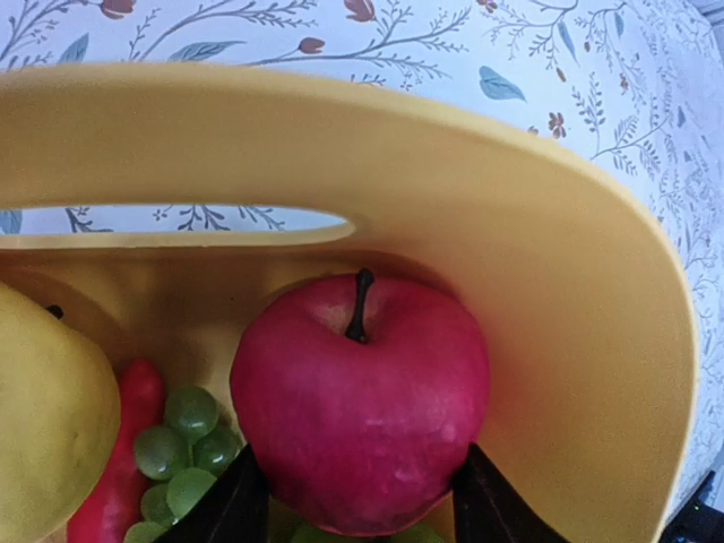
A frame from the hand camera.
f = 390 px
> In this image, is the yellow fruit at (59, 389) less than 7.2 inches from the tips of the fingers?
yep
> In this image, is the red apple at (360, 413) less than 0.7 inches from the tips of the fingers?
nope
